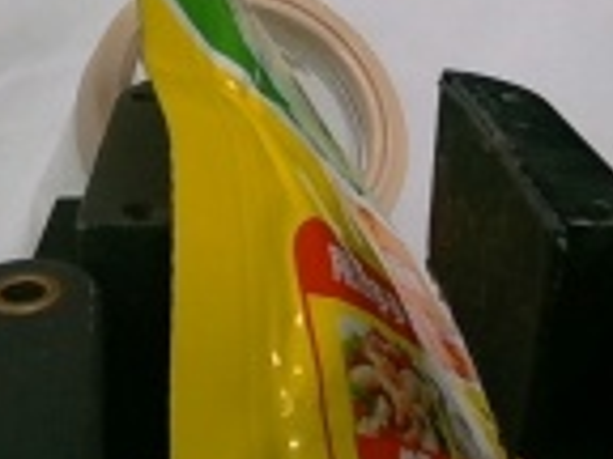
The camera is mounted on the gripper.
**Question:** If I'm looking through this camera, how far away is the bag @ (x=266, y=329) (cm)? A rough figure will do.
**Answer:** 7 centimeters

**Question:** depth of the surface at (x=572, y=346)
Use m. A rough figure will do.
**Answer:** 0.08 meters

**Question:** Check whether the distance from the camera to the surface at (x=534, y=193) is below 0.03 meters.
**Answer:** Nope

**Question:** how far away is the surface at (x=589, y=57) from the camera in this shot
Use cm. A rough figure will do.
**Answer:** 41 centimeters

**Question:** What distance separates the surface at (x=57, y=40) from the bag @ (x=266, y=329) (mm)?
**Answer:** 259 millimeters

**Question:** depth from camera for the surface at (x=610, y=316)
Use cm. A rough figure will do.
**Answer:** 8 centimeters

